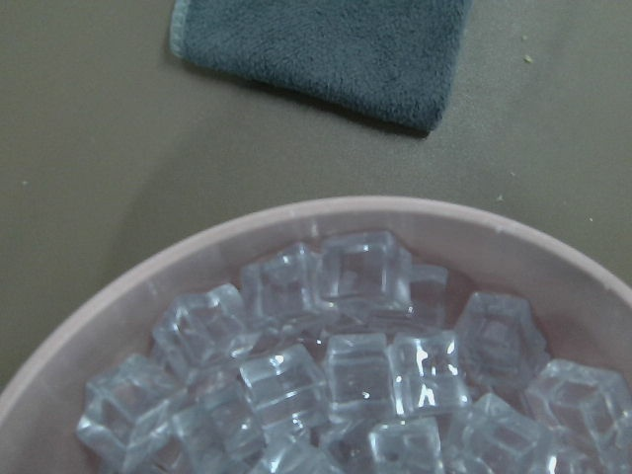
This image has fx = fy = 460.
The distance from the camera to the surface at x=366, y=155 is 8.3 inches.
The distance from the camera to the surface at x=139, y=79 is 7.9 inches.
The distance from the camera to the surface at x=469, y=197 is 8.4 inches.
The distance from the camera to the surface at x=63, y=153 is 7.8 inches.
The distance from the camera to the surface at x=392, y=168 is 8.3 inches.
The distance from the camera to the surface at x=92, y=187 is 7.8 inches.
